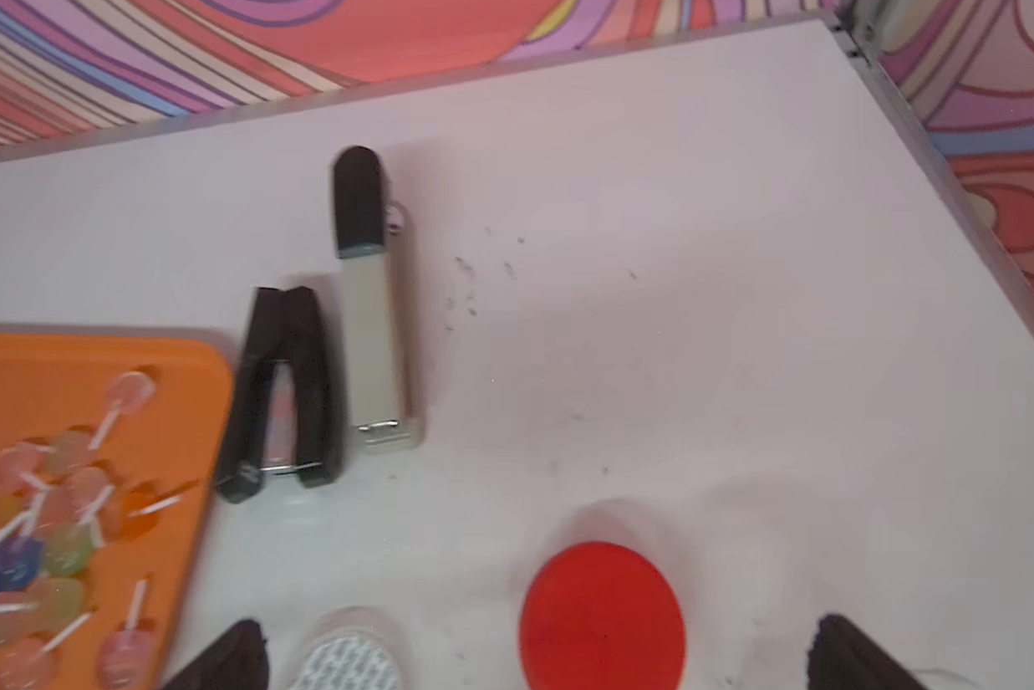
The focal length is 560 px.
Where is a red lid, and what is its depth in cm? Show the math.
Position in the image: (601, 640)
Edges: (519, 642), (685, 642)
Apparent size = 685 - 519 = 166 px
True size: about 6.6 cm
Distance = focal length * true size / apparent size = 560 * 6.6 / 166 = 22.3 cm
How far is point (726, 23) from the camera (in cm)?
46.5
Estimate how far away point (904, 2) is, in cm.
43.9
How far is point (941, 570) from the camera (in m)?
0.26
